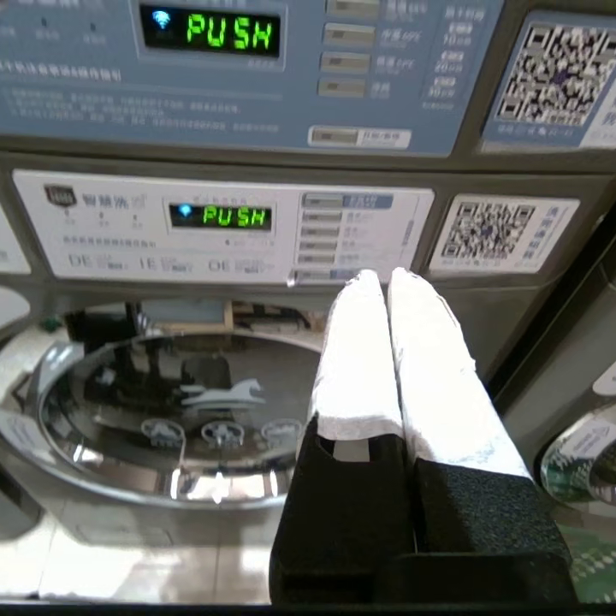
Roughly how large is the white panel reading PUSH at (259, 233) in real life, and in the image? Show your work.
Physical size ≈ 27.5 cm
Edges: (33, 223), (416, 241)
Apparent size = √((416 - 33)² + (241 - 223)²) = 383 px
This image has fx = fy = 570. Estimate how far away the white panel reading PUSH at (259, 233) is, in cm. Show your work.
Depth = focal length × physical size / apparent size = 570 × 27.5 / 383 = 40.9 cm
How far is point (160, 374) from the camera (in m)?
0.599
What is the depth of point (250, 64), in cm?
29.9
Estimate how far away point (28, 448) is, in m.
0.689
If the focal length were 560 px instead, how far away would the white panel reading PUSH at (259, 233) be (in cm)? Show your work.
Depth = focal length × physical size / apparent size = 560 × 27.5 / 383 = 40.2 cm
